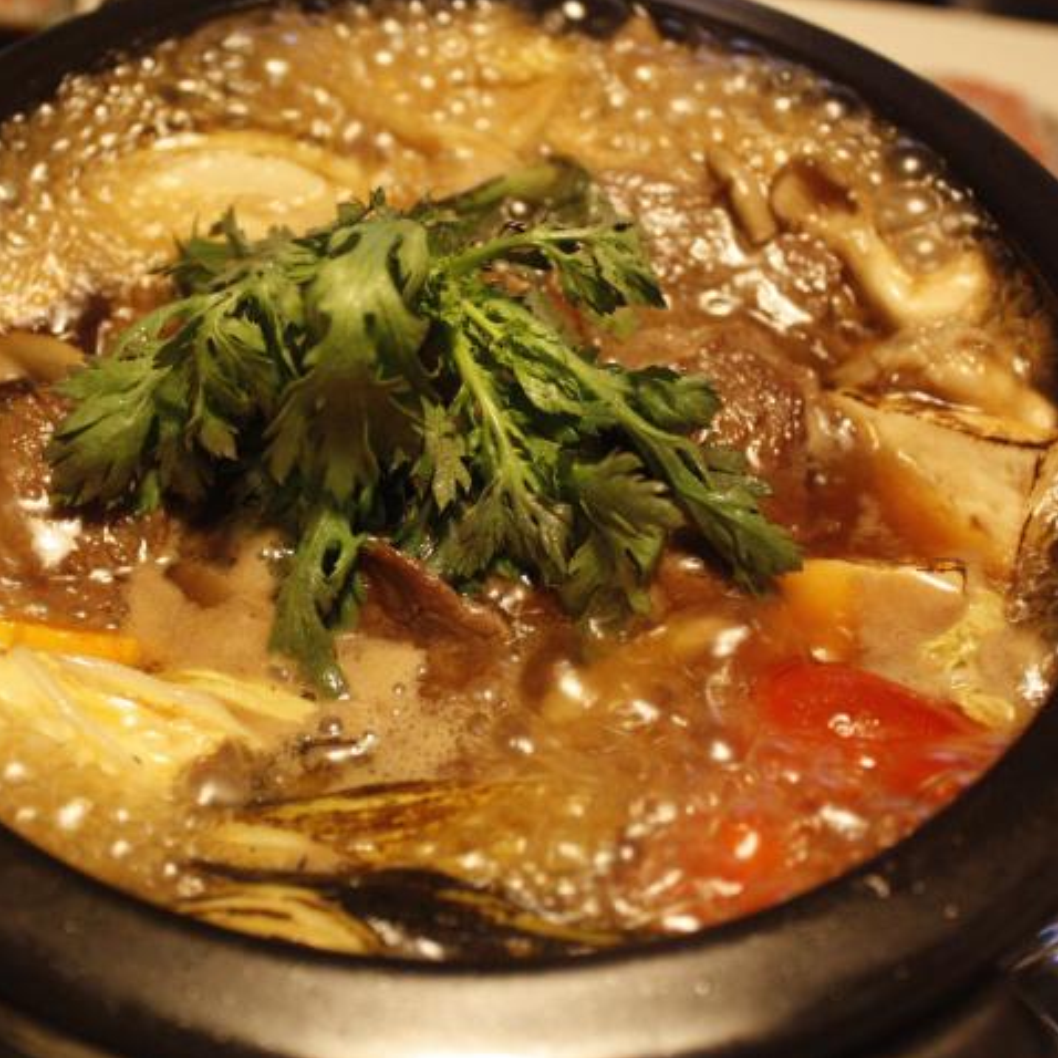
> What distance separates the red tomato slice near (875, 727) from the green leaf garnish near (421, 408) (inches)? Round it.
4in
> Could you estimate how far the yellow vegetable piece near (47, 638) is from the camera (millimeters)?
406mm
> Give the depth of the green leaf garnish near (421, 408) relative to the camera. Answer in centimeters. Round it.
40cm
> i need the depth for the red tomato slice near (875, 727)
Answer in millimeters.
394mm
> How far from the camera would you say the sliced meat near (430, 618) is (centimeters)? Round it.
41cm
